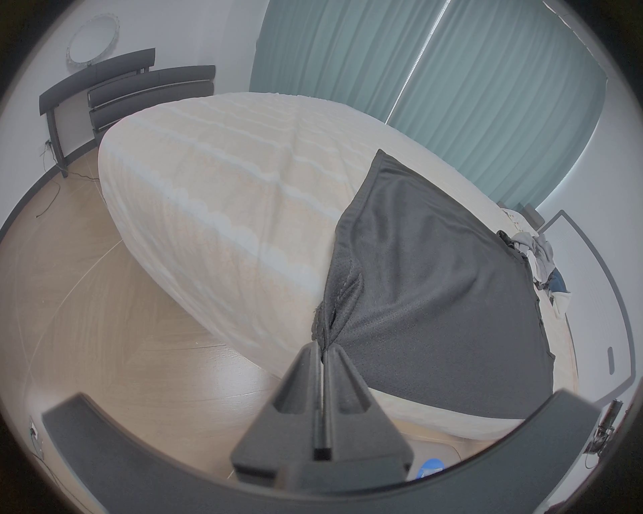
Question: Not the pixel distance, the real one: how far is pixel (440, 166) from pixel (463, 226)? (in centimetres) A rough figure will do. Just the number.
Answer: 55

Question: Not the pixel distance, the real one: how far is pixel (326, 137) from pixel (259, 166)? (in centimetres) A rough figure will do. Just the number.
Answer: 21

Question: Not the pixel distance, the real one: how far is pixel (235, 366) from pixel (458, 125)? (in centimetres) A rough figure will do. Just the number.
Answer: 200

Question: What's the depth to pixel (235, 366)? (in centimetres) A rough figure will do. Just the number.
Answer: 38

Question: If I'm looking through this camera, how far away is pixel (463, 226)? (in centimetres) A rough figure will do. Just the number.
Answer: 26

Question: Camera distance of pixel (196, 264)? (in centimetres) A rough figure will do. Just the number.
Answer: 13

